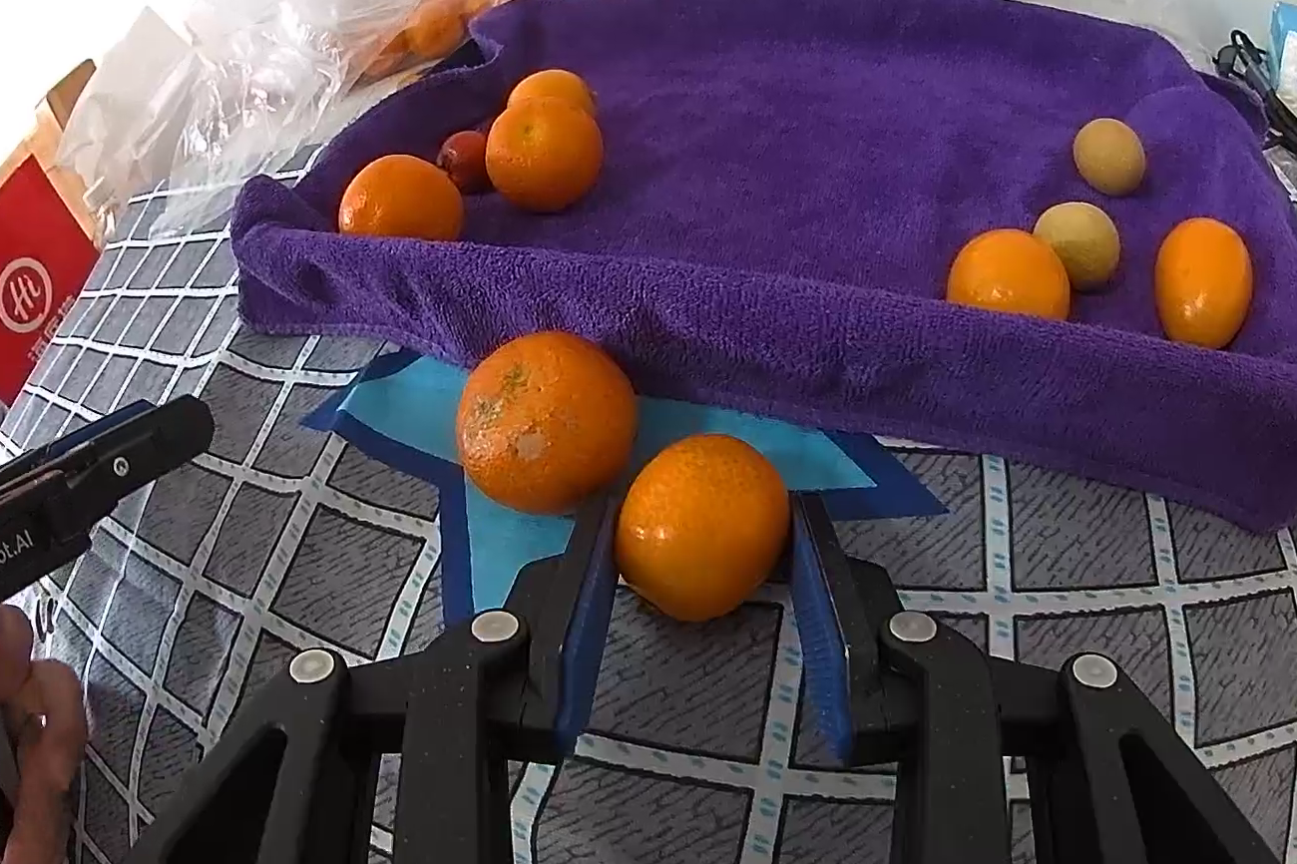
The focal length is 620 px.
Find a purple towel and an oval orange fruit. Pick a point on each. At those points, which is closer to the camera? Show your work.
Purple towel: at (810, 145), depth ≈ 20.5 cm
Oval orange fruit: at (704, 519), depth ≈ 10.3 cm
Comparison: 10.3 < 20.5
Answer: oval orange fruit
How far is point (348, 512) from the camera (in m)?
0.14
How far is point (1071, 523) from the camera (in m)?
0.12
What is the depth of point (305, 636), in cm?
11.4
